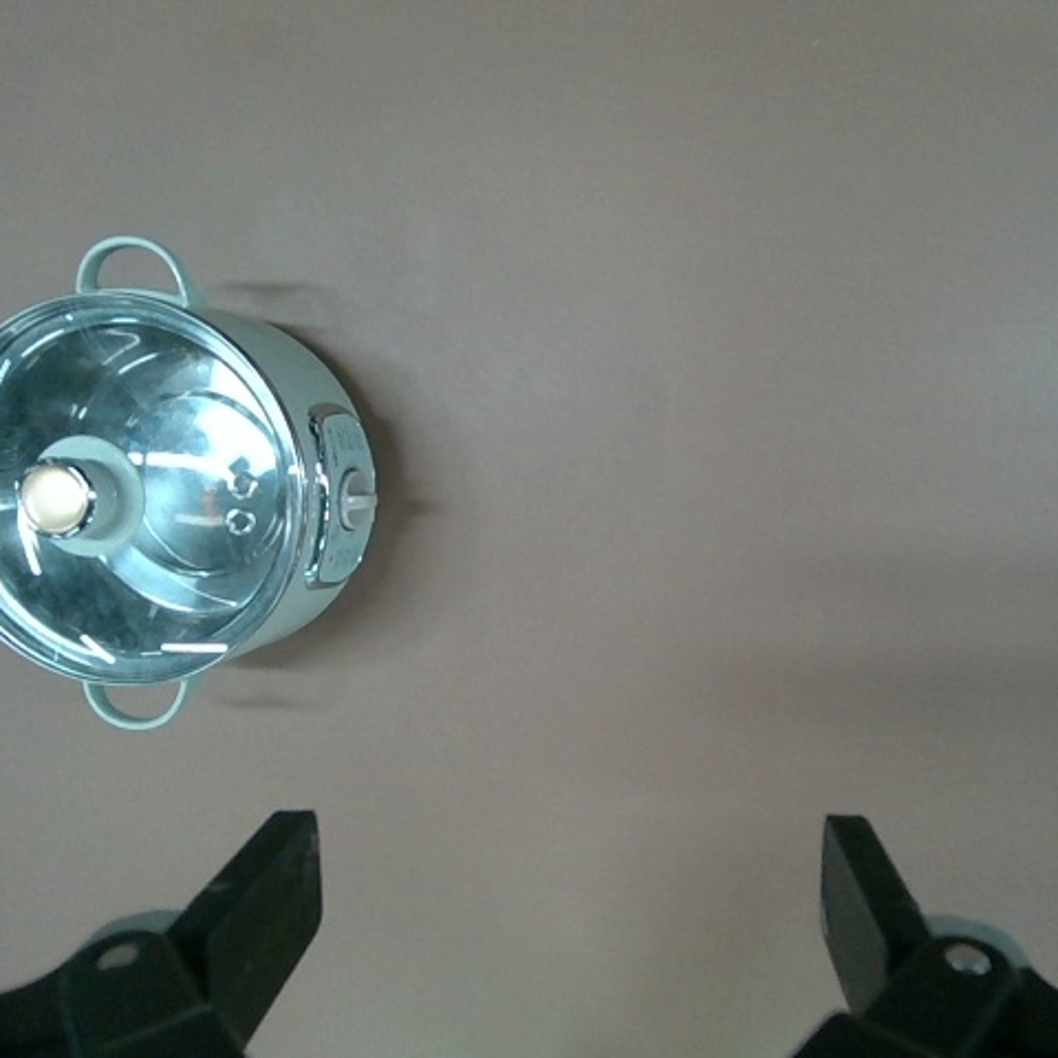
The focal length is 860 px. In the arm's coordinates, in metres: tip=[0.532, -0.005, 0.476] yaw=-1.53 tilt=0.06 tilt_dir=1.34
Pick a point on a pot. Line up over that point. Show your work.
Pot: at (139, 505)
Going straight down, the gripper lands at: (645, 574)
Offset right in the picture ≈ -0.287 m
Offset up in the picture ≈ 0.062 m
Picture right, in the arm's axes = (cos(yaw), sin(yaw)) = (cos(-1.53), sin(-1.53)) = (0.041, -0.999)
Picture up, in the arm's axes = (-sin(yaw), cos(yaw)) = (0.999, 0.041)
Move = offset right × picture right + offset up × picture up = -0.287 × (0.041, -0.999) + 0.062 × (0.999, 0.041) = (0.050, 0.289) m
New position = tip + move = (0.532, -0.005) + (0.050, 0.289) = (0.582, 0.284) m
Distance to move = √(0.050² + 0.289²) = 0.293 m
Lined up to begin with (within 0.02 m)? 0.293 ≥ 0.02, so no
